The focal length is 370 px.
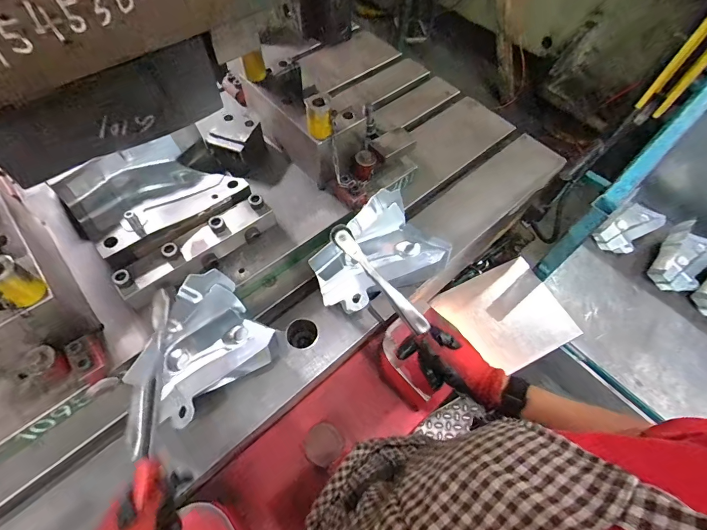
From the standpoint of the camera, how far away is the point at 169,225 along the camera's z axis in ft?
1.887

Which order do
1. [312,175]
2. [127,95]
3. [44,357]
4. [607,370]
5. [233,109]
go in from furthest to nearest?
[607,370] → [233,109] → [312,175] → [44,357] → [127,95]

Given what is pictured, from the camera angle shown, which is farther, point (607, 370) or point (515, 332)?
point (607, 370)

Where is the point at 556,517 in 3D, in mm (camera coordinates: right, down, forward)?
(111, 138, 201)

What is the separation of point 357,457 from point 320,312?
0.764ft

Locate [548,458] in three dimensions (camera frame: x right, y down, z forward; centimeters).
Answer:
(12.3, 12.2, 23.2)

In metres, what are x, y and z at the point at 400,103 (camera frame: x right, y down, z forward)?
(0.117, -0.401, 0.913)

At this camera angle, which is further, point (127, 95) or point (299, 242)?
point (299, 242)

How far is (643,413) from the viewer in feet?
2.947

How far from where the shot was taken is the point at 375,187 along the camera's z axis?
2.319 ft

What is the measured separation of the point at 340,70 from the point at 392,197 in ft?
1.670

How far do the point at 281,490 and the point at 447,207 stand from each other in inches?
24.61

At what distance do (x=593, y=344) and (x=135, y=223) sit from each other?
1101mm

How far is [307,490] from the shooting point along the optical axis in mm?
538

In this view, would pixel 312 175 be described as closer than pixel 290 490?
No

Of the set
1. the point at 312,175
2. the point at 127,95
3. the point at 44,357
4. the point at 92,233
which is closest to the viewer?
the point at 127,95

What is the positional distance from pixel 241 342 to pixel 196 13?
1.254 ft

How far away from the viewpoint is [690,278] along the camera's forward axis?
1.065 meters

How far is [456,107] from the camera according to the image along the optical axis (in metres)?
0.877

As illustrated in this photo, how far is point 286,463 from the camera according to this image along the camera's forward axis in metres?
0.545

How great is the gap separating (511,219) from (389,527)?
802 mm

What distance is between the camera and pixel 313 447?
54.5 cm

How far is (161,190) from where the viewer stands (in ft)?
1.973
